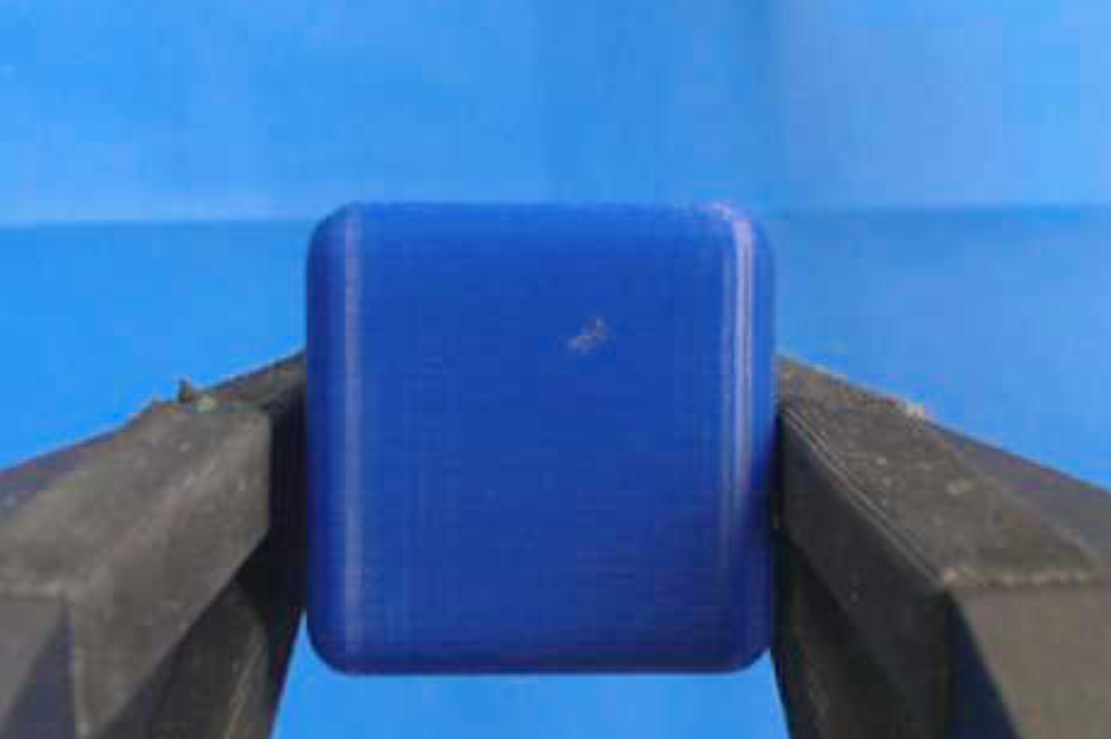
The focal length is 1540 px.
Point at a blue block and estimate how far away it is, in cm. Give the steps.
Position in the image: (539, 440)
Opposite edges: (307, 439), (774, 439)
Apparent size = 774 - 307 = 467 px
Actual size ≈ 4.2 cm
Depth = focal length × actual size / apparent size = 1540 × 4.2 / 467 = 13.9 cm
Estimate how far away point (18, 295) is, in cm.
37.8
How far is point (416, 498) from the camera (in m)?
0.135
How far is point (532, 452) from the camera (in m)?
0.135
